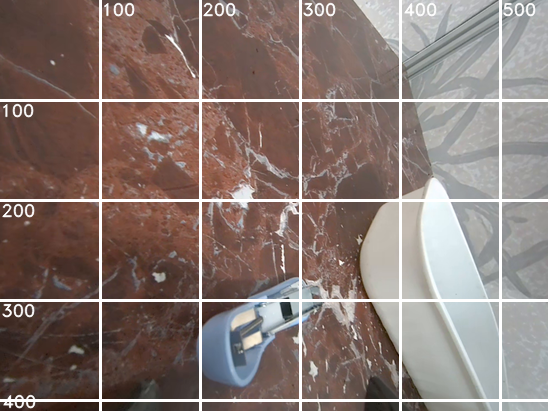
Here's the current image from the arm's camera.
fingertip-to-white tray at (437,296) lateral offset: 138 mm right
